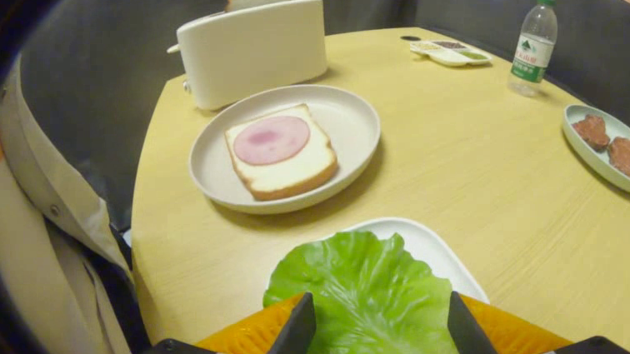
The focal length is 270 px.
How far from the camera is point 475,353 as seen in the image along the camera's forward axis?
0.073m

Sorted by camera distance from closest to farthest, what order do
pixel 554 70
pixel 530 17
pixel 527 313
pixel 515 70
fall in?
1. pixel 527 313
2. pixel 530 17
3. pixel 515 70
4. pixel 554 70

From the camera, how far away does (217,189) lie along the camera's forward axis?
268 mm

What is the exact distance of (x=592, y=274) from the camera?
0.135m

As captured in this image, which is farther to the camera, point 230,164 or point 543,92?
point 543,92

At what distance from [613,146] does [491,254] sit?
310 mm

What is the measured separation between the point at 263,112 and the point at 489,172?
293 mm

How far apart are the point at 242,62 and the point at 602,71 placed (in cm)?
73.9

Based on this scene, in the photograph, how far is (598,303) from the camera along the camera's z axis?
0.369 feet

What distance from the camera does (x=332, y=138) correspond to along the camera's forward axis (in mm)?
303

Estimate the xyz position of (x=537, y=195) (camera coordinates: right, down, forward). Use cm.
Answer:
(22.9, 1.9, 21.6)

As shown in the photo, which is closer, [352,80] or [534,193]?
[534,193]

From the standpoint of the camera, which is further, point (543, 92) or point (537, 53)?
point (543, 92)

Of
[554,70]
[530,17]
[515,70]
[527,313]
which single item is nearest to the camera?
[527,313]

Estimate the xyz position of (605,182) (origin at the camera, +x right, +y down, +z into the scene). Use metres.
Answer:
(0.360, -0.001, 0.198)

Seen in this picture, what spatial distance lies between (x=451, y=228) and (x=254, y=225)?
179mm

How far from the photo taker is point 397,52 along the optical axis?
53.9 cm

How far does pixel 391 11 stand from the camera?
77.4 cm

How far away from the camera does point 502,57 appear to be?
58.0cm

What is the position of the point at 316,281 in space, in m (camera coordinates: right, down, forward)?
(-0.002, 0.074, 0.159)

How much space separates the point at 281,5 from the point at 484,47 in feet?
2.118

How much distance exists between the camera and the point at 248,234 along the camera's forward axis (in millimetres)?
241

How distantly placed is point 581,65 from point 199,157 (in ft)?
2.590
